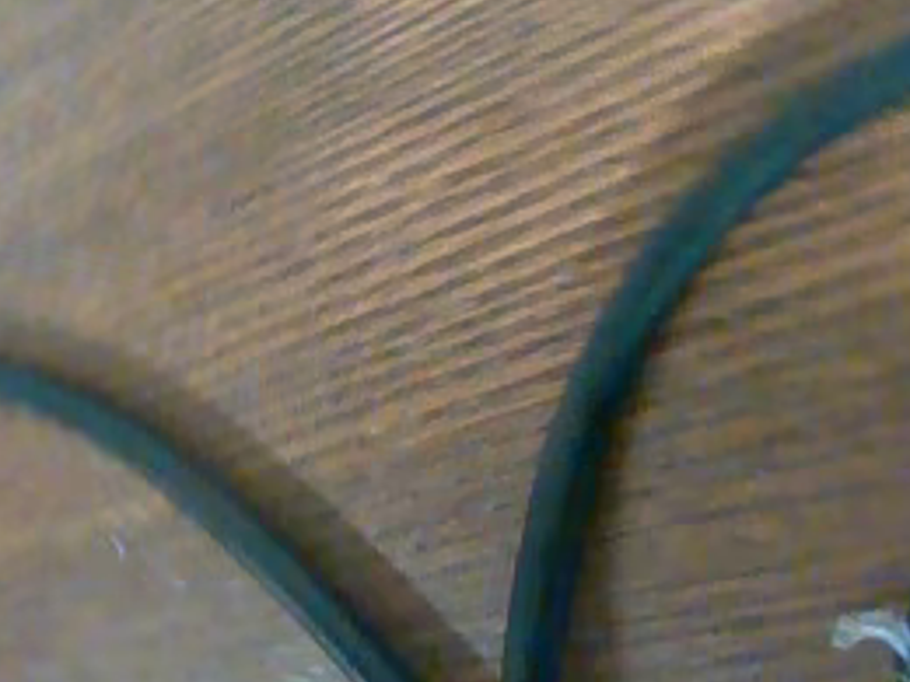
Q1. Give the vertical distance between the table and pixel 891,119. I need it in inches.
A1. Approx. 0.0 in.

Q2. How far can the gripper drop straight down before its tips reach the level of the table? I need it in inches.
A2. Approx. 1.1 in.

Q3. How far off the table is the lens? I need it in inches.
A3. Approx. 4.5 in.

